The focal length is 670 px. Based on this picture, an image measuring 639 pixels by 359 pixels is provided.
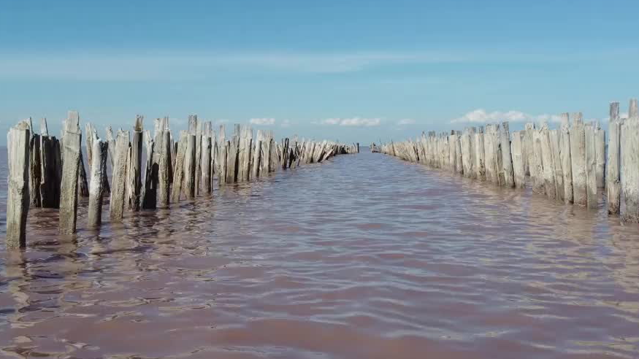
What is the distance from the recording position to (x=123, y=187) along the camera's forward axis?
1002 cm

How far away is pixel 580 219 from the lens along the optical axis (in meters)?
9.80

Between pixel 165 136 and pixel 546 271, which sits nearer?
pixel 546 271

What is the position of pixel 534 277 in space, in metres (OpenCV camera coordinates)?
(1.82, 0.83, 5.78)

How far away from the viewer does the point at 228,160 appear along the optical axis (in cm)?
1777

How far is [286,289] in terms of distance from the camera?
527cm

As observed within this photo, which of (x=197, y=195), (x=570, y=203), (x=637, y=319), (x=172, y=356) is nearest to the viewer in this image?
(x=172, y=356)

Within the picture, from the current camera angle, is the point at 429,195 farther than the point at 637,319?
Yes

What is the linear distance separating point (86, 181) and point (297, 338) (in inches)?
505

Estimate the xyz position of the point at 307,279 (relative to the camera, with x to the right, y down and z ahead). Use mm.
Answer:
(-101, 839, 5666)

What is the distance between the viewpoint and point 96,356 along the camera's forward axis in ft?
12.0

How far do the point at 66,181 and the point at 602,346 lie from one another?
6.22m

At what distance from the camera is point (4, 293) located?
5.18 metres

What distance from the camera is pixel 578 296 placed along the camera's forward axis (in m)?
5.10

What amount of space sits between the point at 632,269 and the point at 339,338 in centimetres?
343

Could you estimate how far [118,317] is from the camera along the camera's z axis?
4448mm

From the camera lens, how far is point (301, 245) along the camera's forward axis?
7.48 meters

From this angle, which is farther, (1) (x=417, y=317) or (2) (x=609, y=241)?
(2) (x=609, y=241)

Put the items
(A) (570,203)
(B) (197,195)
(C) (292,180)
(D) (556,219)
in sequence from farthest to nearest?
(C) (292,180) > (B) (197,195) > (A) (570,203) > (D) (556,219)

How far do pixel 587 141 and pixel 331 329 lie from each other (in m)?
7.80

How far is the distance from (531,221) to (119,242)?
224 inches

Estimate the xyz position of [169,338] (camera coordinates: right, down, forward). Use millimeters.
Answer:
(-898, 956, 3993)

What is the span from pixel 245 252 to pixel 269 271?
44.9 inches
